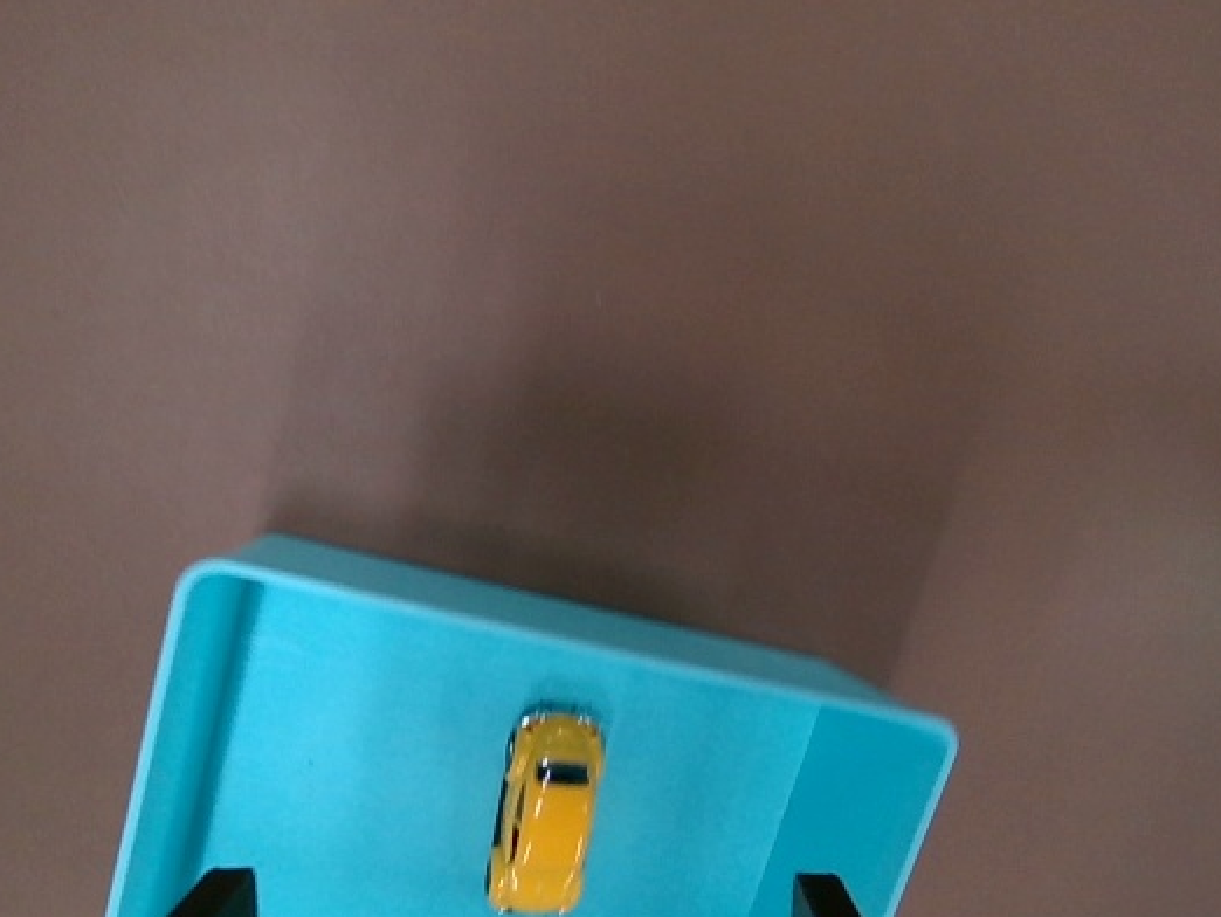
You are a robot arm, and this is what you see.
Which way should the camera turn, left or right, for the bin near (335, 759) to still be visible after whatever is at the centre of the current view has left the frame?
left

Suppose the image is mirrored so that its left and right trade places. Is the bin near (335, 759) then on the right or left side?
right

